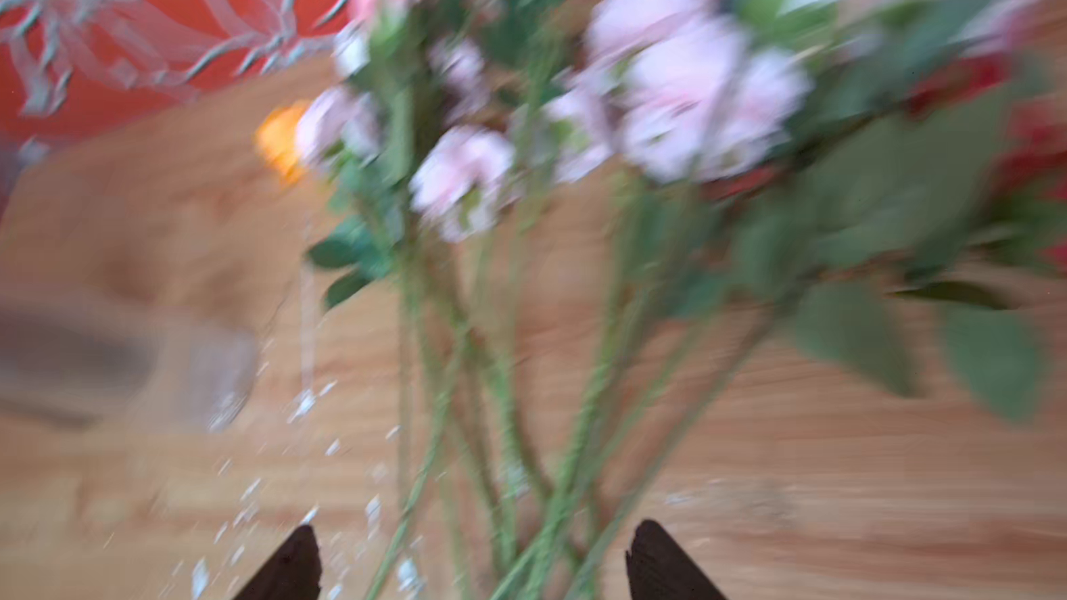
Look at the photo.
Does the width of the pale pink sheaf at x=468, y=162 exceed 4 centimeters?
A: No B: Yes
Answer: B
quick one: does the pale pink sheaf move right or left to get to the orange bloom?
A: left B: right
Answer: A
